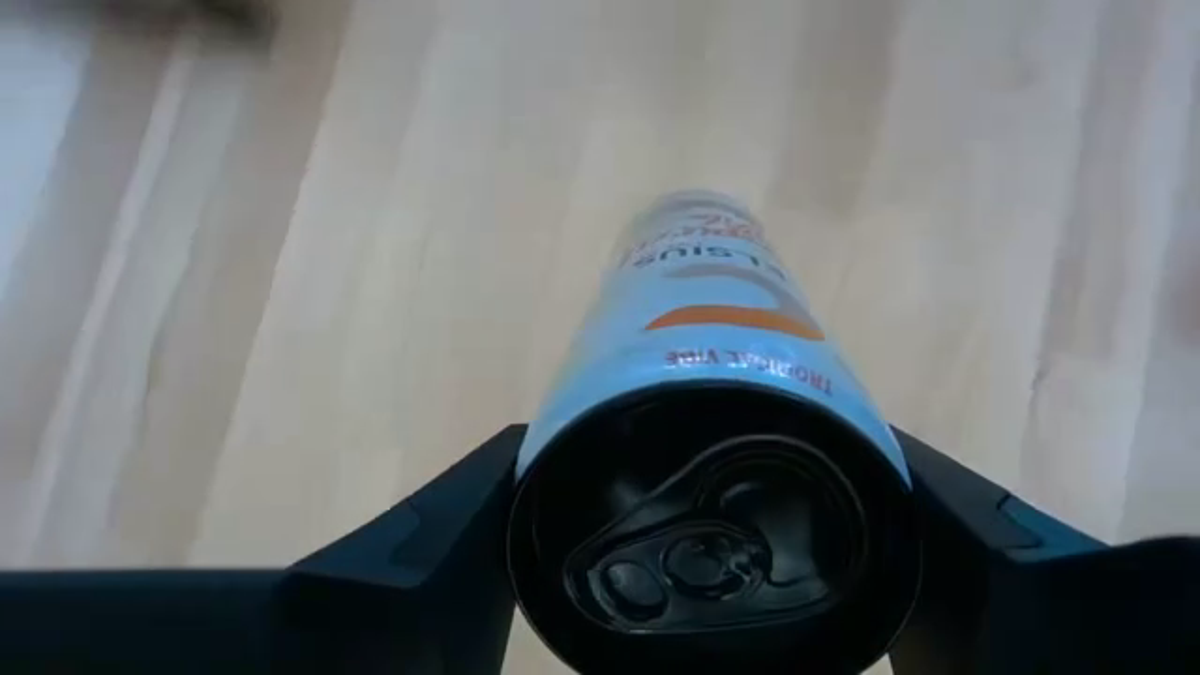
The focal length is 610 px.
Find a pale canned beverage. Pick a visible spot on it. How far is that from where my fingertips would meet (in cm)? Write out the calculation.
Where the fingertips would meet: at (661, 450), depth ≈ 11.0 cm
Pale canned beverage: at (715, 544), depth ≈ 7.6 cm
Forward = object depth - fingertip depth = 7.6 - 11.0 = -3.4 cm
Right of the fingertips ≈ 0.4 cm
Down from the fingertips ≈ 0.6 cm
Distance = sqrt(forward^2 + right^2 + down^2) = sqrt((-3.4)^2 + 0.4^2 + 0.6^2) = 3.5 cm
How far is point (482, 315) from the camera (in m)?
0.300
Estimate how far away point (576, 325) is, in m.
0.297
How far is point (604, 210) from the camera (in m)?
0.302
